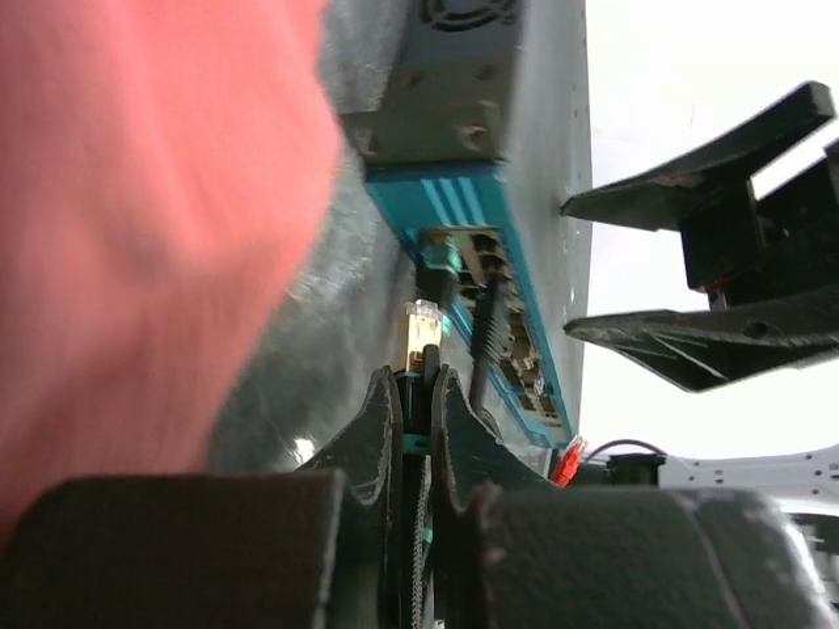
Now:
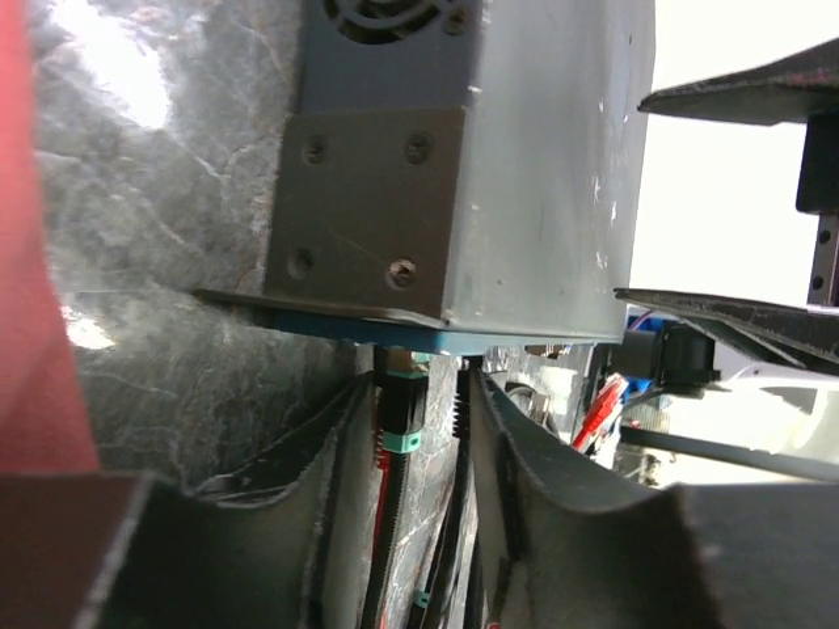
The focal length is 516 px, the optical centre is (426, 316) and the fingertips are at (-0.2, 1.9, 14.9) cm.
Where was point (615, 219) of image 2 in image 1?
[573, 300]
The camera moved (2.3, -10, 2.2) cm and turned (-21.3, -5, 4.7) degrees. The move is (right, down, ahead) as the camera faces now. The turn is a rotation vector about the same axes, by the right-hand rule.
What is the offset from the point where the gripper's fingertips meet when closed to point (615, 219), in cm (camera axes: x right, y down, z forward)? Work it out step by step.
In image 1: (573, 300)
Lens distortion: small
Without the rotation = (573, 300) rotated by (21.3, 5, -4.7) degrees = (629, 76)
Parallax in y = 76 - 219 = -143 px
Pixels from centre = 76 - 316 = -240 px
Depth = (focal length * move down - pixels from centre * move ahead) / parallax = (516 * (-10) - (-240) * 2.2) / (-143) = (-5160 - (-528)) / (-143) = -4632 / (-143) = 32.4 cm
Right of the camera = (x - centre x) * depth / focal length = (615 - 426) * 32.4 / 516 = 11.9 cm
Down from the camera = (y - centre y) * depth / focal length = (219 - 316) * 32.4 / 516 = -6.1 cm
From the fingertips = (right, down, depth) - fingertips = (11.9, -6.1, 32.4) - (-0.2, 1.9, 14.9) = (12.1, -8.0, 17.5) cm
Would the fingertips close on that exact spot? no
